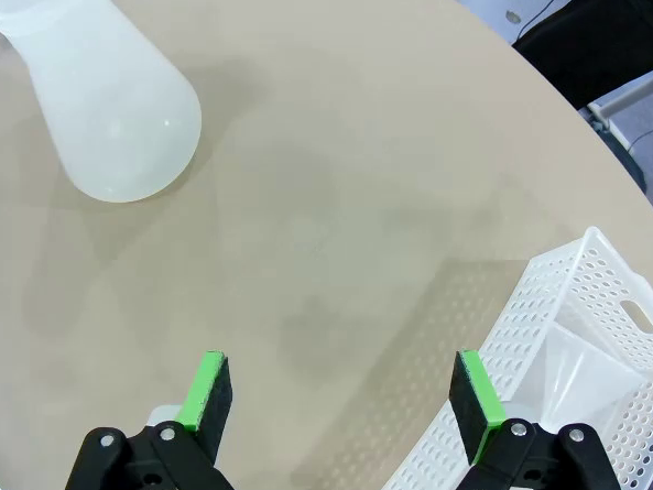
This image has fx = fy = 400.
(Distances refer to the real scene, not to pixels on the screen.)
From point [335, 448] to point [119, 239] it is 8 inches.
Of point [119, 239] and point [544, 216], the camera is farther from point [544, 216].
Taking depth into account, point [545, 196] and point [253, 228] are 10 inches apart.
The camera depth at point [253, 228] is 10 inches.
From the viewpoint of this photo, point [335, 448] is 10 inches away.
